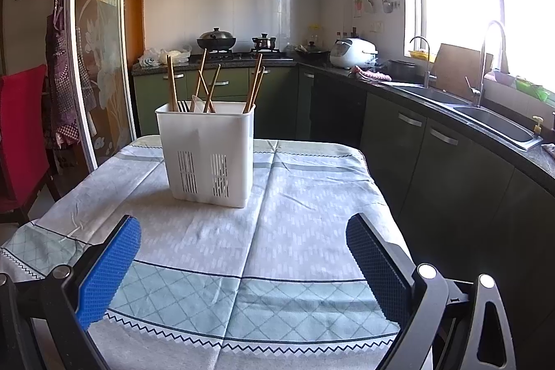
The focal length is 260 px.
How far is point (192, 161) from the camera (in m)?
0.379
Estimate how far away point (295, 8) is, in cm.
217.2
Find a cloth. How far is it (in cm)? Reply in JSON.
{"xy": [242, 248], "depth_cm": 32.1}
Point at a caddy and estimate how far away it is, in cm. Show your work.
Position in the image: (208, 156)
Edges: (163, 153), (253, 155)
Apparent size = √((253 - 163)² + (155 - 153)²) = 90 px
True size ≈ 14.0 cm
Distance from the camera = focal length · true size / apparent size = 260 · 14.0 / 90 = 40.4 cm
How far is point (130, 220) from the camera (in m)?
0.100
